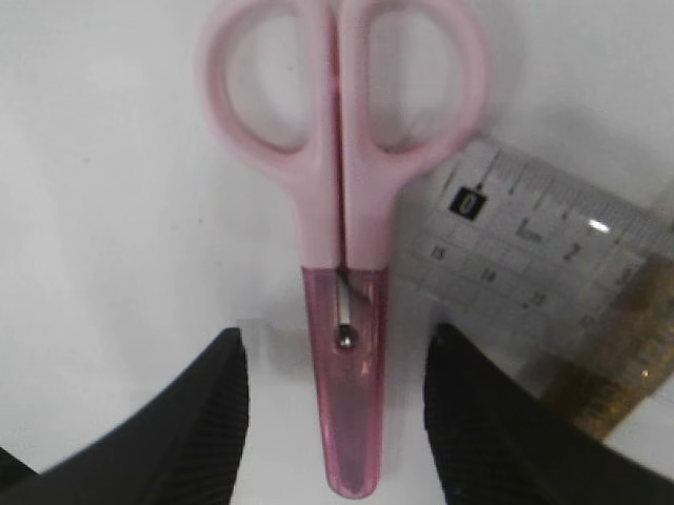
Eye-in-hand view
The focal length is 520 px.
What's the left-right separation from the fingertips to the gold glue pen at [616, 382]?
Right: 0.056 meters
